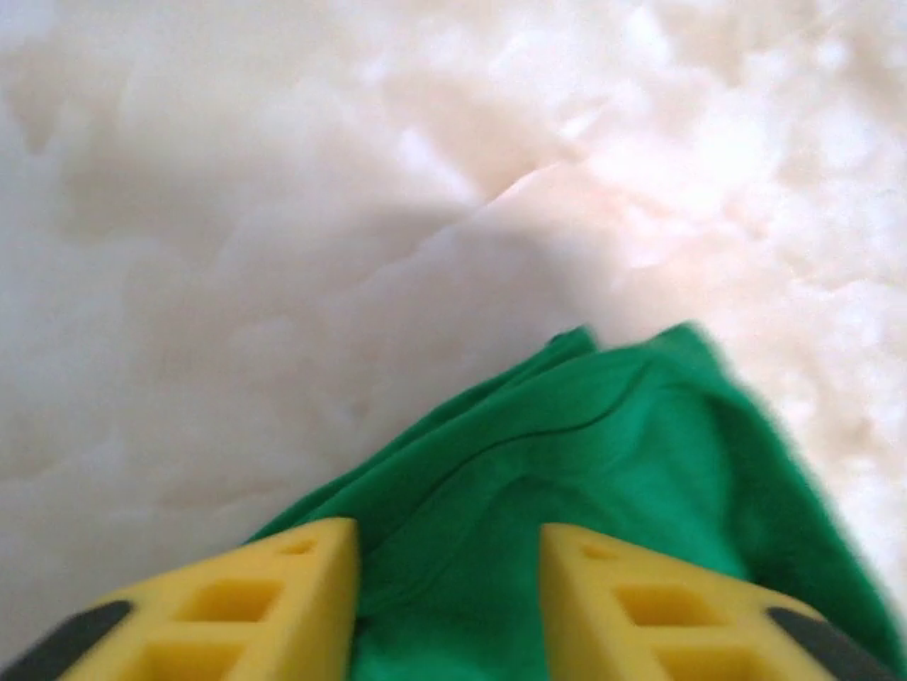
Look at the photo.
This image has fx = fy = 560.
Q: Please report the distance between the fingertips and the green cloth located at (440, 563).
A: 1.0 centimetres
